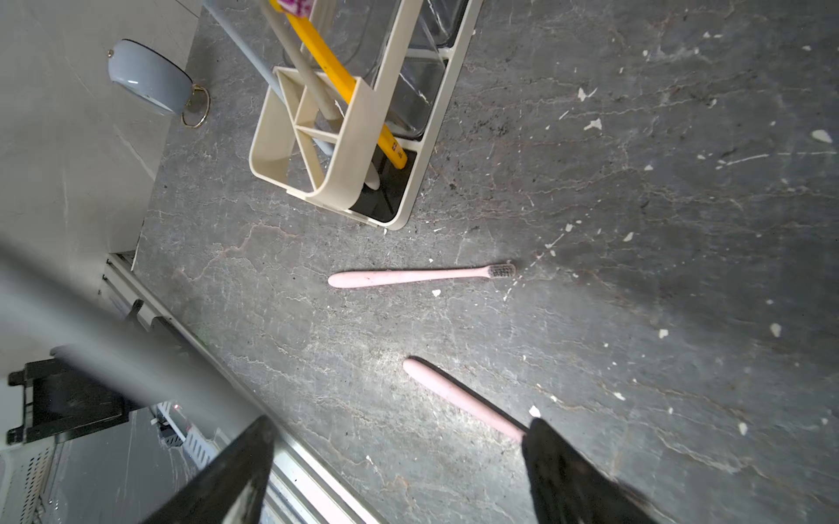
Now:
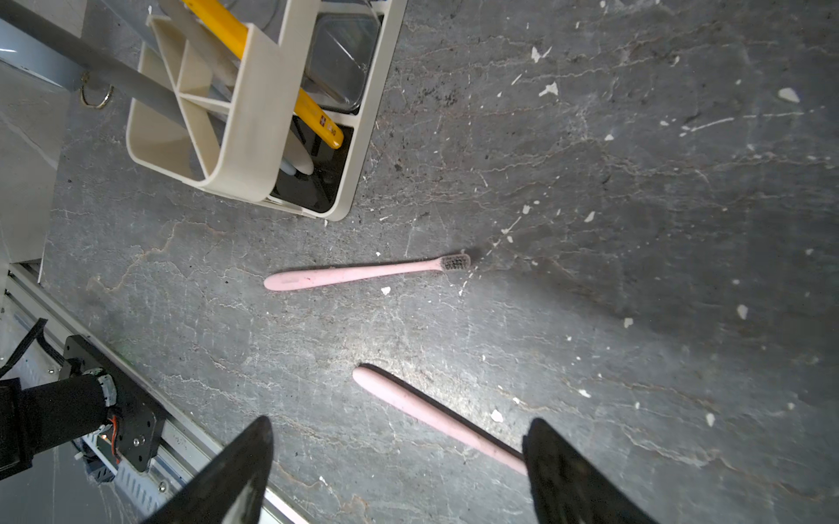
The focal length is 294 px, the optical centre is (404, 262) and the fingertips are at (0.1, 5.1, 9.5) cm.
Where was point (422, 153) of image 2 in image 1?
[475, 175]
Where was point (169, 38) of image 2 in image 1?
[289, 84]
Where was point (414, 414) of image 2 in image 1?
[457, 404]
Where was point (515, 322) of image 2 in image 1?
[555, 328]
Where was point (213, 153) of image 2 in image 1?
[317, 172]
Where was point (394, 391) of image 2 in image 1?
[440, 382]
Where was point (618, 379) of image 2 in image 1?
[652, 385]
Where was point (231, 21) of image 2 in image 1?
[345, 74]
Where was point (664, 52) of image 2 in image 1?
[702, 95]
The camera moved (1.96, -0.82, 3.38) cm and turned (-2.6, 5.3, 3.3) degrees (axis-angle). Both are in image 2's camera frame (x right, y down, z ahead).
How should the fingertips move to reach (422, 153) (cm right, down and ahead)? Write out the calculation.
Same point in image 1: (475, 175)
Lens distortion: small
With the camera's turn undone = (475, 175) rotated by (2.6, -5.3, -3.3) degrees = (442, 159)
Shift in x = 442 - 422 = 20 px
Pixels from centre = 442 - 404 = 38 px
Depth = (focal length · move right - pixels from centre · move ahead) / shift = (294 · 1.96 - 38 · 3.38) / 20 = (576.24 - 128.44) / 20 = 447.8 / 20 = 22.4 cm
Right of the camera ≈ 1.4 cm
Down from the camera ≈ -7.8 cm
From the fingertips = (right, down, depth) - fingertips = (1.4, -7.8, 22.4) - (0.1, 5.1, 9.5) = (1.3, -12.9, 12.9) cm
Between the fingers? no
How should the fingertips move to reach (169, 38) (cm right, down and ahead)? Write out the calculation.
Same point in image 1: (289, 84)
Lens distortion: small
With the camera's turn undone = (289, 84) rotated by (2.6, -5.3, -3.3) degrees = (241, 65)
Shift in x = 241 - 169 = 72 px
Pixels from centre = 241 - 404 = -163 px
Depth = (focal length · move right - pixels from centre · move ahead) / shift = (294 · 1.96 - (-163) · 3.38) / 72 = (576.24 - (-550.94)) / 72 = 1127.18 / 72 = 15.7 cm
Right of the camera ≈ -12.5 cm
Down from the camera ≈ -11.2 cm
From the fingertips = (right, down, depth) - fingertips = (-12.5, -11.2, 15.7) - (0.1, 5.1, 9.5) = (-12.6, -16.3, 6.2) cm
Between the fingers? no
